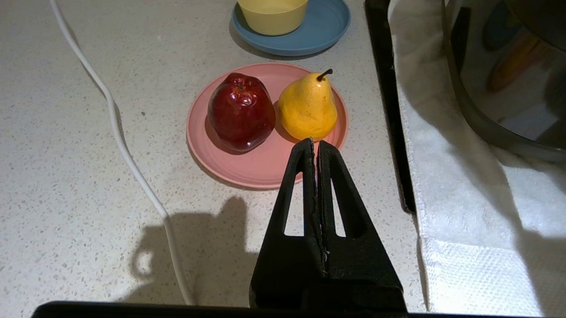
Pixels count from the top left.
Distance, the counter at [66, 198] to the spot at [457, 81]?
45.7cm
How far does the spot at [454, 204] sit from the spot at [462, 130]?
10.8cm
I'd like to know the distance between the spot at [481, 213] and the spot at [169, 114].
38.1cm
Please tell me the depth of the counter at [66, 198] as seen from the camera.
30.2cm
